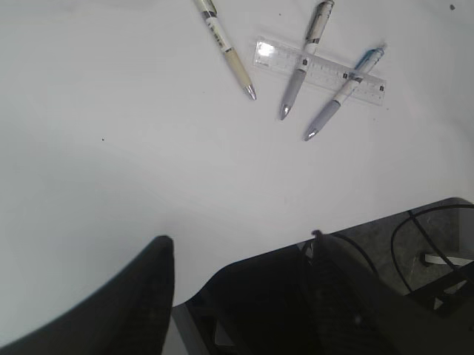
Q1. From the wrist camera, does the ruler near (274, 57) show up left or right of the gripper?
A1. Right

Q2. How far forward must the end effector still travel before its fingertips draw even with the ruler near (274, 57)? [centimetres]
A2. Around 29.1 cm

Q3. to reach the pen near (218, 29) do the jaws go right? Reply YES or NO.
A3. NO

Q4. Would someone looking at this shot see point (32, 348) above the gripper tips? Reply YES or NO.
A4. NO

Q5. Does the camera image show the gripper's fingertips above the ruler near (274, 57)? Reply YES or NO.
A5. NO

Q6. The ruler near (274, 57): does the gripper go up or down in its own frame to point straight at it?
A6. Up

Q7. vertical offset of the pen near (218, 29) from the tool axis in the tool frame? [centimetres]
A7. 6.9 cm up

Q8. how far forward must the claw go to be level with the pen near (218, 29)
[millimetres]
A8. Around 270 mm

